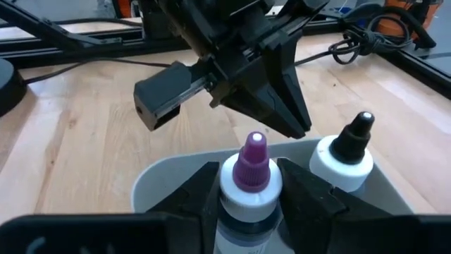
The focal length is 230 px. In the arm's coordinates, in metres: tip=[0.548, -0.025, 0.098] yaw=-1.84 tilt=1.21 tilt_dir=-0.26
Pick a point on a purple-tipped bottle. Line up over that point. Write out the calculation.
Purple-tipped bottle: pixel (251, 176)
Where the gripper would land: (242, 248)
Error right in the image ≈ -0.001 m
Error up in the image ≈ -0.016 m (measured in the arm's xy plane; from this camera angle, the point appears above the landing spot)
Image right, in the arm's axes = (cos(yaw), sin(yaw)) = (cos(-1.84), sin(-1.84)) = (-0.266, -0.964)
Image up, in the arm's axes = (-sin(yaw), cos(yaw)) = (0.964, -0.266)
Move = error right × image right + error up × image up = -0.001 × (-0.266, -0.964) + (-0.016) × (0.964, -0.266) = (-0.015, 0.005) m
Target = tip + move = (0.548, -0.025) + (-0.015, 0.005) = (0.533, -0.020) m
Length of the move = √((-0.015)² + 0.005²) = 0.016 m
Lined up already (within 0.02 m)? 0.016 < 0.02, so yes
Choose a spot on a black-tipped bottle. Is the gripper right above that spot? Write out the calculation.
Black-tipped bottle: pixel (344, 156)
Where the gripper would land: (242, 248)
Error right in the image ≈ 0.045 m
Error up in the image ≈ 0.002 m
Image right, in the arm's axes = (cos(yaw), sin(yaw)) = (cos(-1.84), sin(-1.84)) = (-0.266, -0.964)
Image up, in the arm's axes = (-sin(yaw), cos(yaw)) = (0.964, -0.266)
Move = error right × image right + error up × image up = 0.045 × (-0.266, -0.964) + 0.002 × (0.964, -0.266) = (-0.010, -0.044) m
Target = tip + move = (0.548, -0.025) + (-0.010, -0.044) = (0.538, -0.069) m
Length of the move = √((-0.010)² + (-0.044)²) = 0.045 m
Lined up (within 0.02 m)? 0.045 ≥ 0.02, so no
